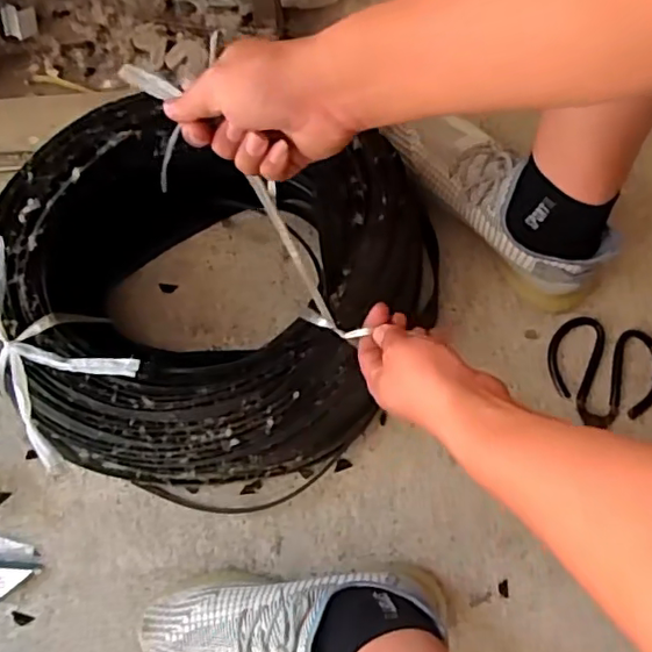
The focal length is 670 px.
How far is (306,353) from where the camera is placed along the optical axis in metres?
0.583

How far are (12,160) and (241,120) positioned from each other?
439 millimetres

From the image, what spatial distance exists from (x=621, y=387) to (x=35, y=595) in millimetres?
643

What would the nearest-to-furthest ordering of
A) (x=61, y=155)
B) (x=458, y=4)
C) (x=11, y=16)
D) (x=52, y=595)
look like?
(x=458, y=4) < (x=61, y=155) < (x=52, y=595) < (x=11, y=16)

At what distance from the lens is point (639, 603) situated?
11.49 inches

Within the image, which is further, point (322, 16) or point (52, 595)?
point (322, 16)

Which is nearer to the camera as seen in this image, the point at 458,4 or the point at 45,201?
the point at 458,4

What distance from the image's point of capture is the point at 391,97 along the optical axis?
39.6 cm

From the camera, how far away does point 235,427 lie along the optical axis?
0.586 metres

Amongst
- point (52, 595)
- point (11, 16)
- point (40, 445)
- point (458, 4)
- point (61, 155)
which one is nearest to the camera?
point (458, 4)

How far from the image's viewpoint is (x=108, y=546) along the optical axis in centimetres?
68.7

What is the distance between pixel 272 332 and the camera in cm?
73.4

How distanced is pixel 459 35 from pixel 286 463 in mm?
442

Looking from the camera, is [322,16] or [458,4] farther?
[322,16]

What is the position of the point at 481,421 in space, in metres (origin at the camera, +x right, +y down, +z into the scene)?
(0.102, 0.062, 0.435)

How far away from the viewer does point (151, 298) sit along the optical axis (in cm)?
73.7

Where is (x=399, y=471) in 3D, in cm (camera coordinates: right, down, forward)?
(7.7, 15.3, 70.6)

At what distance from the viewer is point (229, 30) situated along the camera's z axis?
77.3 centimetres

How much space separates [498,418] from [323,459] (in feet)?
0.949

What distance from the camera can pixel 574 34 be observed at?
1.069 ft

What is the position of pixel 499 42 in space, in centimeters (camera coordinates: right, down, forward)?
(9.3, -15.1, 34.9)

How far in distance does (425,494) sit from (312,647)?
209 millimetres

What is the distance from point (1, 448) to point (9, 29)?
47.5 centimetres
